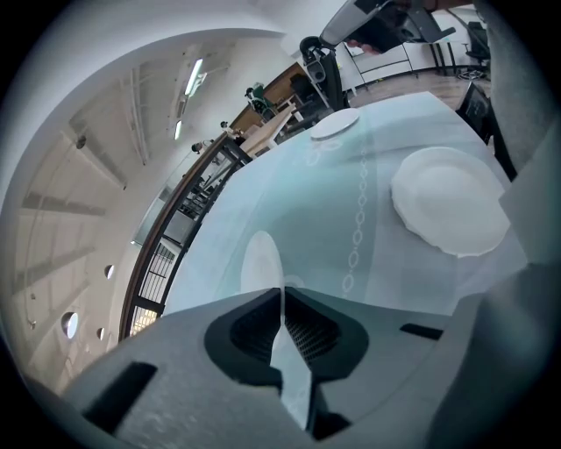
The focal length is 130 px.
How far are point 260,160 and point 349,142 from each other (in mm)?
411

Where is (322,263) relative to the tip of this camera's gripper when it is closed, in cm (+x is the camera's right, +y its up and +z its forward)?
(4.3, 0.4, 4.3)

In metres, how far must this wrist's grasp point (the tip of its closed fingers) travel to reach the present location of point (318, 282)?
0.052

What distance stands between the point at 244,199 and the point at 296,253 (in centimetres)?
30.6

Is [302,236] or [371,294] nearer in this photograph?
[371,294]

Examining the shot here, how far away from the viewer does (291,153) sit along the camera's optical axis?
0.385 meters

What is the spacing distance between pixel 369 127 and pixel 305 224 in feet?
0.861

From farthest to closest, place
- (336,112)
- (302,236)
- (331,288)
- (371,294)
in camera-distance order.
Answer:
(336,112), (302,236), (331,288), (371,294)

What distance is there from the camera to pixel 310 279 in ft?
0.497

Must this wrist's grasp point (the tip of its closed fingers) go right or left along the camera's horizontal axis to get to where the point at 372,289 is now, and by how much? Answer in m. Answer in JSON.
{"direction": "right", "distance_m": 0.081}

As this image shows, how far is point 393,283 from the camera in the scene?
94 millimetres

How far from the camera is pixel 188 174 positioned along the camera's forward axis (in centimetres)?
72.4

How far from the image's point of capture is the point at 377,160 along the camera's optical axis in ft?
0.562

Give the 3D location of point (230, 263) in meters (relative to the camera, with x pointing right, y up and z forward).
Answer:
(-0.111, -0.091, 0.283)

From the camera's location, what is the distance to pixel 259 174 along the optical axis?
47.0cm

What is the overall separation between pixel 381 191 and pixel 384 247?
0.077m

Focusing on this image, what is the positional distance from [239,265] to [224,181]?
2.778 ft

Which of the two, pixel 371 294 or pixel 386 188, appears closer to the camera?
pixel 371 294

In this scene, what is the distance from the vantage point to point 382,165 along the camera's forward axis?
0.161 metres

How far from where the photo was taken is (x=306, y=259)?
0.559 feet

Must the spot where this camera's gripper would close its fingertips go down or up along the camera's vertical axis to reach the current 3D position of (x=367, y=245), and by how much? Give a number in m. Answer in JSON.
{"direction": "up", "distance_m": 0.029}

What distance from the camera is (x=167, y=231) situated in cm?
474.2

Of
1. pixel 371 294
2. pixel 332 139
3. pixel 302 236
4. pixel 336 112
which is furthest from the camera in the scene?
pixel 336 112

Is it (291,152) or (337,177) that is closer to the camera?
(337,177)

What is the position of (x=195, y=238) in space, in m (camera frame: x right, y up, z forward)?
(-0.467, -0.085, 0.650)

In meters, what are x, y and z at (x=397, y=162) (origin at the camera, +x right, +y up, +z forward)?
(0.172, 0.089, 0.145)

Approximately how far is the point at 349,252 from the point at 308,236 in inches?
2.54
